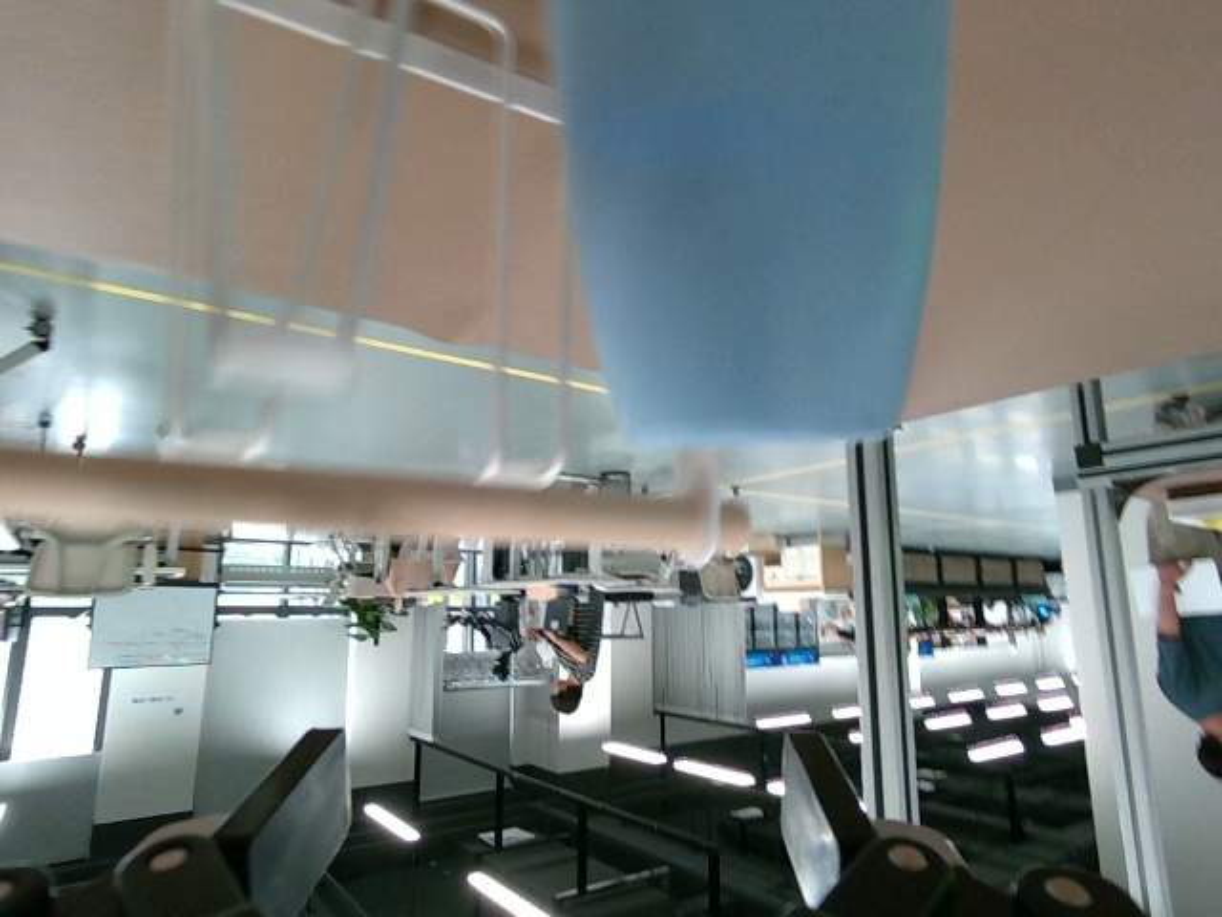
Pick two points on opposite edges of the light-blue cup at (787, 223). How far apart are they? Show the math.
True span ≈ 9.1 cm
Edge pixels: (573, 223), (934, 223)
Apparent span = 934 - 573 = 361 px
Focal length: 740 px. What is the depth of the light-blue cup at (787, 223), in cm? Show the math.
Distance from the camera = focal length × true span / apparent span = 740 × 9.1 / 361 = 18.7 cm
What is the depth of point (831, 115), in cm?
16.9
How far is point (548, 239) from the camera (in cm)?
38.5
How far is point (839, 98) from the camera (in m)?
0.168
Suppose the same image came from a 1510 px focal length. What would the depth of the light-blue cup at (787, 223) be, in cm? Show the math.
Distance from the camera = focal length × true span / apparent span = 1510 × 9.1 / 361 = 38.1 cm
